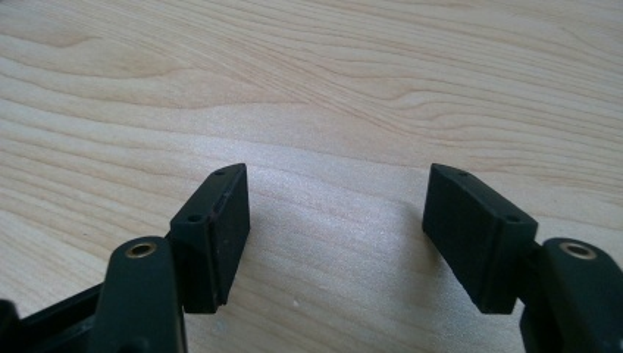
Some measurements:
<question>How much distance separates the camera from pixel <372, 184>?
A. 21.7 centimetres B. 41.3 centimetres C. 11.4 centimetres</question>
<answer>C</answer>
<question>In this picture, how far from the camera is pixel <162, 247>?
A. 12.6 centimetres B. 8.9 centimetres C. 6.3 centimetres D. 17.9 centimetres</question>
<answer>C</answer>
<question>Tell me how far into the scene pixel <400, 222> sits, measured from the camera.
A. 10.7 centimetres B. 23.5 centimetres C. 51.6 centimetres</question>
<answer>A</answer>
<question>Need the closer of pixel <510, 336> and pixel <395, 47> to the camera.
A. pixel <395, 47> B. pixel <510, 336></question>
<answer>B</answer>
